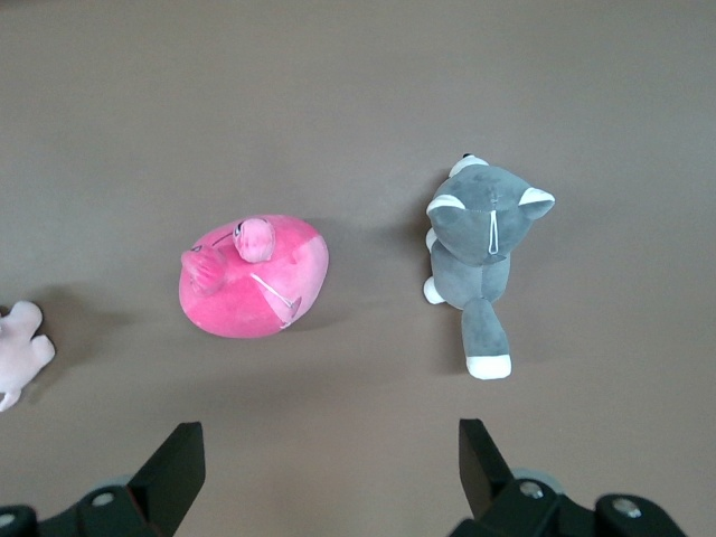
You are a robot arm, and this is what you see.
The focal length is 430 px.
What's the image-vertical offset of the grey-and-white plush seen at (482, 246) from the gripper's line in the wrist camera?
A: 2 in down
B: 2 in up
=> B: 2 in up
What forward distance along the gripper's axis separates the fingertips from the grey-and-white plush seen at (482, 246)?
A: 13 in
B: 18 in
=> A: 13 in
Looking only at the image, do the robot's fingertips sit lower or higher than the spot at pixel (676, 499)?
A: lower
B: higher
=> B: higher
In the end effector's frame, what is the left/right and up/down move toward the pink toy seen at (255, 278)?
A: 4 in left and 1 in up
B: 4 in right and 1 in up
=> A: 4 in left and 1 in up
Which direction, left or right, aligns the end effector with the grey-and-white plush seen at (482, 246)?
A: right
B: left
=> A: right
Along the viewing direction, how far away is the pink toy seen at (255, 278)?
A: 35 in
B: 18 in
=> B: 18 in
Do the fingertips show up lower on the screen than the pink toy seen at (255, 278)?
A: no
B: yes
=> B: yes
